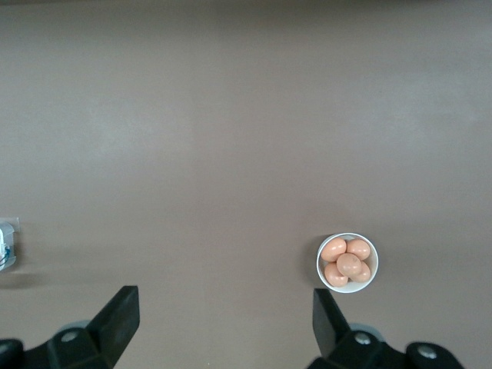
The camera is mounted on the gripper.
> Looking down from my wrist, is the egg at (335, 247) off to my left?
nope
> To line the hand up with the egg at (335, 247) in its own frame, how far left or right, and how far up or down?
right 183 millimeters, down 106 millimeters
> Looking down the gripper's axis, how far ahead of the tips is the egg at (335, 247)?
394 millimeters
